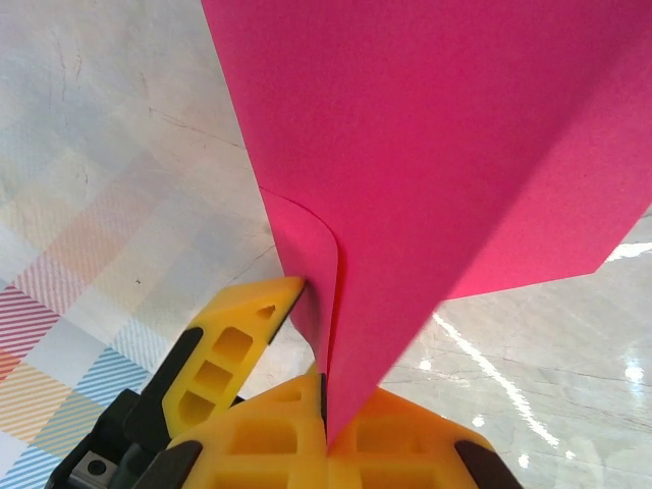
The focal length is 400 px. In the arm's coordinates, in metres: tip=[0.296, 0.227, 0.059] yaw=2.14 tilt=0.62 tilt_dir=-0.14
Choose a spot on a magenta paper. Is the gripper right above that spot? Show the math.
Magenta paper: pixel (458, 132)
Going straight down, the gripper lands at: (395, 242)
Offset right in the image ≈ 0.009 m
Offset up in the image ≈ 0.045 m
Image right, in the arm's axes = (cos(yaw), sin(yaw)) = (cos(2.14), sin(2.14)) = (-0.539, 0.842)
Image up, in the arm's axes = (-sin(yaw), cos(yaw)) = (-0.842, -0.539)
Move = offset right · image right + offset up · image up = 0.009 · (-0.539, 0.842) + 0.045 · (-0.842, -0.539) = (-0.043, -0.017) m
Target = tip + move = (0.296, 0.227) + (-0.043, -0.017) = (0.253, 0.210) m
Length of the move = √((-0.043)² + (-0.017)²) = 0.046 m
Lined up (within 0.02 m)? 0.046 ≥ 0.02, so no
